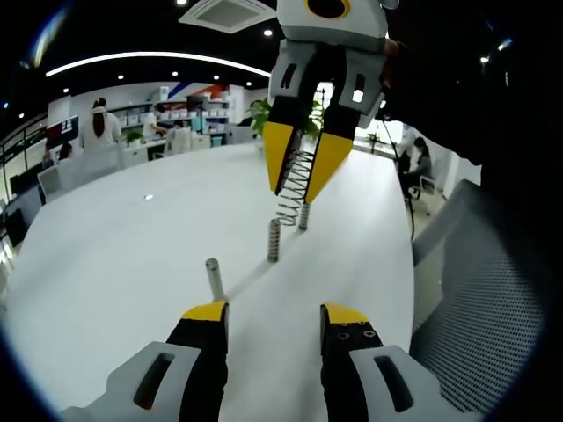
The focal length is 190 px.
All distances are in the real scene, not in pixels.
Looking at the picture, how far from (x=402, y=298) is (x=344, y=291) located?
8.1 cm

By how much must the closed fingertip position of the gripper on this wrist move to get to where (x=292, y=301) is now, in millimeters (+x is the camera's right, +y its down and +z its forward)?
(10, 29, 68)

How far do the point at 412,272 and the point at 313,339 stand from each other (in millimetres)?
187

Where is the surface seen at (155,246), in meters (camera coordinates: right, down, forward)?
(-0.190, 0.044, 0.237)

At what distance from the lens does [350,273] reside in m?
0.222

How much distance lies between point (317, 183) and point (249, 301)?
138mm

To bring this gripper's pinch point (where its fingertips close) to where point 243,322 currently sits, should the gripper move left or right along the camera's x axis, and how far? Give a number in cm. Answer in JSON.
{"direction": "left", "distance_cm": 3.8}

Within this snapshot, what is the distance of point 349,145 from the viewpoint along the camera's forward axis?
0.101m

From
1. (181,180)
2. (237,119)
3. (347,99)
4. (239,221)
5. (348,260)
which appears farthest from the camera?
(237,119)

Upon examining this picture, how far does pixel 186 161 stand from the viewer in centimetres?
81.0

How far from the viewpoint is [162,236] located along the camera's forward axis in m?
0.262

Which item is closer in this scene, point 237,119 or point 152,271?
point 152,271

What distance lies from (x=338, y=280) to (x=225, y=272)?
13.7cm

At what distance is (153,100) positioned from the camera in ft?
10.156

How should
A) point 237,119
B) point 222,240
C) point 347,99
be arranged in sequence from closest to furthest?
1. point 347,99
2. point 222,240
3. point 237,119

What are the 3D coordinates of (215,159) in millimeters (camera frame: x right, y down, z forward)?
(-312, -282, 831)

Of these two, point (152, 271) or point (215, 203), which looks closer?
point (152, 271)

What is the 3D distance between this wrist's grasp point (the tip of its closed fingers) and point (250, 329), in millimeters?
63

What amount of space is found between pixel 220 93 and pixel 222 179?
567.0cm

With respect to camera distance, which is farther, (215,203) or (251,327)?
(215,203)

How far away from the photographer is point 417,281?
230 millimetres

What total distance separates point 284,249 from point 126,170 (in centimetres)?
96.7

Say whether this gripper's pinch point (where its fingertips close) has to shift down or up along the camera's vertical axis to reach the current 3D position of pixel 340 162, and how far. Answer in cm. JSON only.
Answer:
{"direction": "up", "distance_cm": 9.2}

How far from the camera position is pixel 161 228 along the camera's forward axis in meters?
0.284

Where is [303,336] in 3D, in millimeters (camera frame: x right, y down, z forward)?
(22, 108, 145)

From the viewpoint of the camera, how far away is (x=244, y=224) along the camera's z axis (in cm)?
31.5

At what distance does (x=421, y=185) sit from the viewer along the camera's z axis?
2.283m
